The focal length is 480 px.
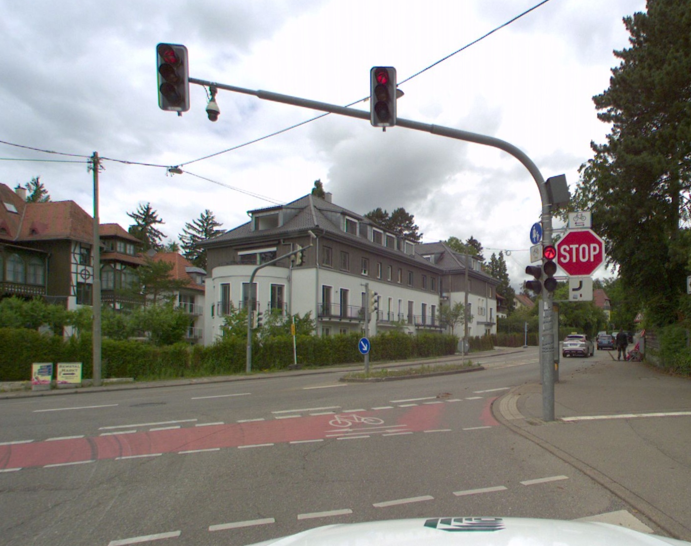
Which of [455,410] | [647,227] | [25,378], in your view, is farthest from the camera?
[25,378]

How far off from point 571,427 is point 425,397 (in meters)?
5.24

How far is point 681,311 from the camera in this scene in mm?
15744

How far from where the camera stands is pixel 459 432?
7435mm

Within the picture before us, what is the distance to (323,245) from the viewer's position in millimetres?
38670

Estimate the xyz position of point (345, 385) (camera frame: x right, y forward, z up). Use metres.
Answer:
(0.07, 15.98, -3.66)

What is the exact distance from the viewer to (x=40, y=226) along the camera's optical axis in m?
51.1

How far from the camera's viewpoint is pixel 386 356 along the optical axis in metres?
32.9

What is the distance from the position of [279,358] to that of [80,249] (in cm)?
2991

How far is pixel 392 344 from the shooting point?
109ft

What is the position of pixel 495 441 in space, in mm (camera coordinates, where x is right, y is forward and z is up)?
(2200, 6593, -2448)

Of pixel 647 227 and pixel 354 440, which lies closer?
pixel 354 440

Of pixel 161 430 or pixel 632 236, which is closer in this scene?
pixel 161 430

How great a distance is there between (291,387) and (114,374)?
1248cm

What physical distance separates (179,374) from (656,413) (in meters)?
22.7

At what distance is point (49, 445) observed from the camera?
8.18 meters

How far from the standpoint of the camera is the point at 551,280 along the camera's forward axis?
8.14 metres

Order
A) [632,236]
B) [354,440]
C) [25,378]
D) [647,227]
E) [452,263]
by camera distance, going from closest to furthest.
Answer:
[354,440]
[647,227]
[632,236]
[25,378]
[452,263]

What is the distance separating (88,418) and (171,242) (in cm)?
7527

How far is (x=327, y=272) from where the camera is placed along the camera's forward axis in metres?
38.5

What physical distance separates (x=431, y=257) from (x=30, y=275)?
39.7 metres

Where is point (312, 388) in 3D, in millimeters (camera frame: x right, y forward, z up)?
(-957, 15451, -3603)

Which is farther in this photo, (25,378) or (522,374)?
(25,378)
